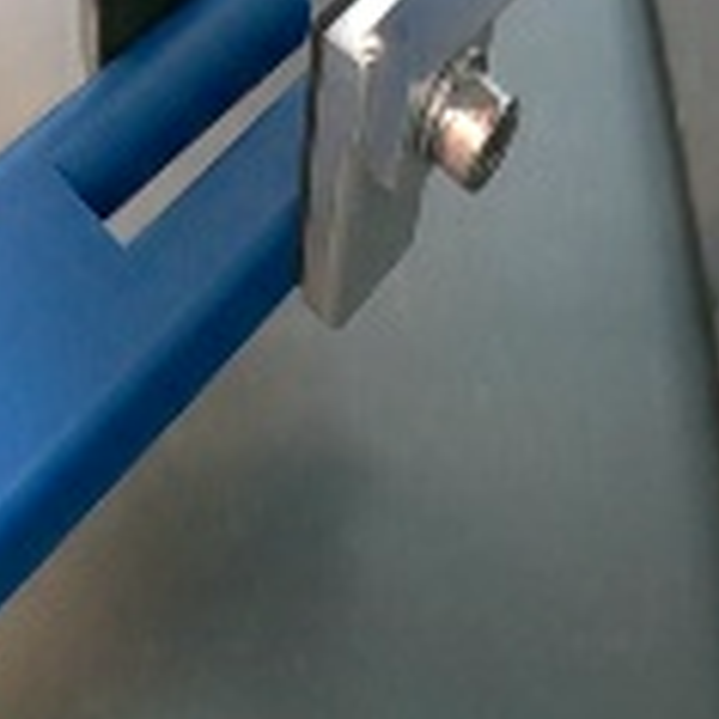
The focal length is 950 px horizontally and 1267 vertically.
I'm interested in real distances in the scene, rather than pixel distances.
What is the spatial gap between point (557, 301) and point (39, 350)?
12.0 centimetres

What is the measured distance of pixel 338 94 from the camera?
0.354 ft

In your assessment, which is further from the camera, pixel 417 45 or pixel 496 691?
pixel 496 691

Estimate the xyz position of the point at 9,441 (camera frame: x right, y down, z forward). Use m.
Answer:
(-0.041, 0.007, 0.106)

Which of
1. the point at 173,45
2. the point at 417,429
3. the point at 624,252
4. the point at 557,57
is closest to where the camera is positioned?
the point at 173,45

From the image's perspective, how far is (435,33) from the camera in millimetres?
110

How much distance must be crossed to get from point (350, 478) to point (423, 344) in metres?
0.028

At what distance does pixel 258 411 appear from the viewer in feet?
0.598

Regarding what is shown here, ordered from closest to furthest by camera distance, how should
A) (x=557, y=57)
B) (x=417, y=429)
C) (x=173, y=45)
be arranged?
(x=173, y=45) → (x=417, y=429) → (x=557, y=57)

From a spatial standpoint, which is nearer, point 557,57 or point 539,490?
point 539,490

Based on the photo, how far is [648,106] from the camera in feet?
0.763

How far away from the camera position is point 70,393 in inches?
4.34

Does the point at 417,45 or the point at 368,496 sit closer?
the point at 417,45

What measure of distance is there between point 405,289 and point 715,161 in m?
0.066

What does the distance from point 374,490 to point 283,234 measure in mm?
60

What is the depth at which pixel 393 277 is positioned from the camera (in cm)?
20.1

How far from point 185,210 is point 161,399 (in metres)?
0.020

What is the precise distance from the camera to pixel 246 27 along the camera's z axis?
0.146 m

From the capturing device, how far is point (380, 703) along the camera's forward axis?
160 mm

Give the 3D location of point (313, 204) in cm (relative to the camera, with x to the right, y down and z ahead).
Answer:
(-0.6, -1.5, 12.0)

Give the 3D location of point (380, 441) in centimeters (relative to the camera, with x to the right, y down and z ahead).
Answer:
(0.3, 1.2, 18.3)

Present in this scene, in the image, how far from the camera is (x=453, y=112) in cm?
11.3

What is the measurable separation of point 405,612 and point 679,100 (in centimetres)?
11.0
